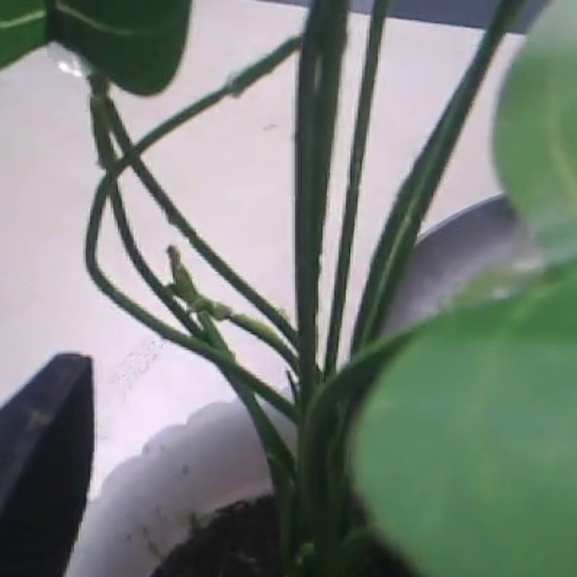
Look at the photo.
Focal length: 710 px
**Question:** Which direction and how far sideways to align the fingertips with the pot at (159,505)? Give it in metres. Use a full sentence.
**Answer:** The left/right gap between the gripper fingers and the pot at (159,505) measures 0.018 m to the left.

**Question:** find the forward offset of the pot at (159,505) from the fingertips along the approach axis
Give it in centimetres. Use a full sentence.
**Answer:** The pot at (159,505) lies ahead of the gripper tips, along the gripper axis, by 5.2 cm.

